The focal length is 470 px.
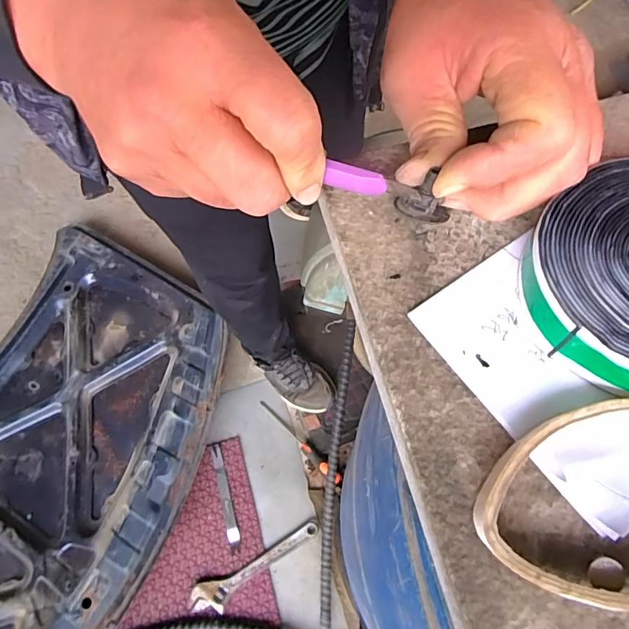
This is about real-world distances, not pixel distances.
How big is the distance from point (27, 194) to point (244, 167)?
5.485 ft

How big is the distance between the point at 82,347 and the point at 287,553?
2.355 feet

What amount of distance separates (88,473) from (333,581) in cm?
58.7

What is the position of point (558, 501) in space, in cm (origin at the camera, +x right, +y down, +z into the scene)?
(8.6, 6.6, 16.3)

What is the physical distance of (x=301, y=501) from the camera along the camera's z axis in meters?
1.033

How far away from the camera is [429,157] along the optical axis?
7.70 inches

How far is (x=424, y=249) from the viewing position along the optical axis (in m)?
0.211

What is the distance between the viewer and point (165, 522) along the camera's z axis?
965 millimetres

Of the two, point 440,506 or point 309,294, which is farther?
point 309,294

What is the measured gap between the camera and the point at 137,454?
1.058 meters

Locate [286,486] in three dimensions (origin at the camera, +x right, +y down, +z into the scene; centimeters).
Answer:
(-6.2, 38.5, 105.0)

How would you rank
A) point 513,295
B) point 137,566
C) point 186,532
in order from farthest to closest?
point 186,532
point 137,566
point 513,295

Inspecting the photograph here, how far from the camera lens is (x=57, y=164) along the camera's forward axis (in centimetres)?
157.4

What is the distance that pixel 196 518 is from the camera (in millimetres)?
1033

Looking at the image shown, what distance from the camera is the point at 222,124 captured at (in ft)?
0.595

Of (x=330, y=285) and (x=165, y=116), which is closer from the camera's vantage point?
(x=165, y=116)

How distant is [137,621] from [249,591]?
0.226 meters

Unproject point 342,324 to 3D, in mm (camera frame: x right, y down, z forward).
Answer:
(77, 26, 1239)

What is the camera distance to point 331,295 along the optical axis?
106.4 cm

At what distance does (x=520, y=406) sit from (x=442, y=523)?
53 millimetres

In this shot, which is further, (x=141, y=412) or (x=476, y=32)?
(x=141, y=412)

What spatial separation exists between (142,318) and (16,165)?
0.860m

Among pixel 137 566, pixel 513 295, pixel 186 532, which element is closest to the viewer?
pixel 513 295
